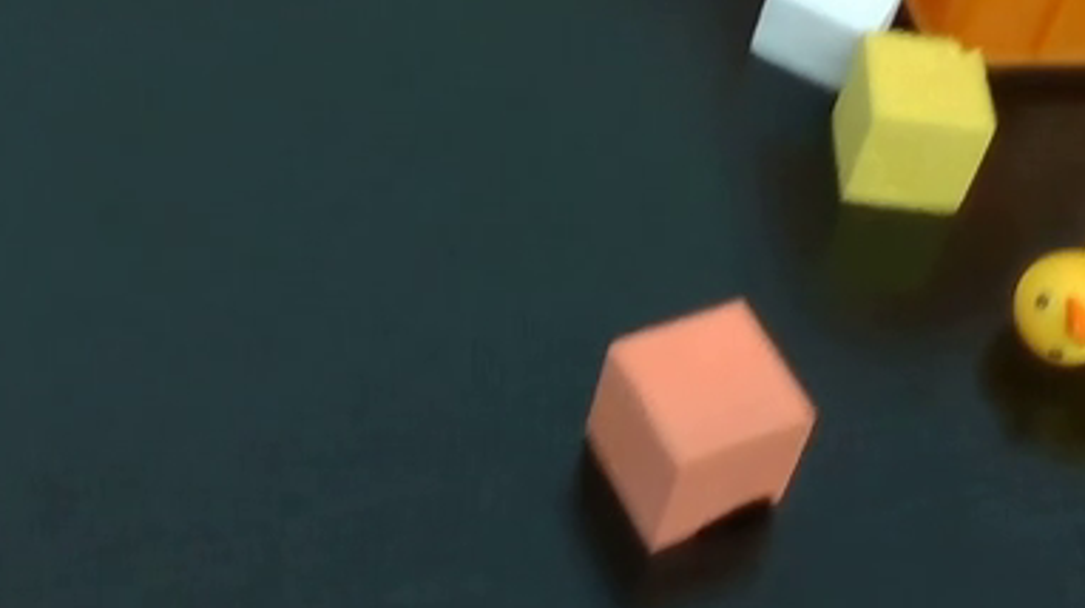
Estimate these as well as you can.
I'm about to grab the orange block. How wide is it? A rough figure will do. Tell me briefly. Best guess: 53 mm.
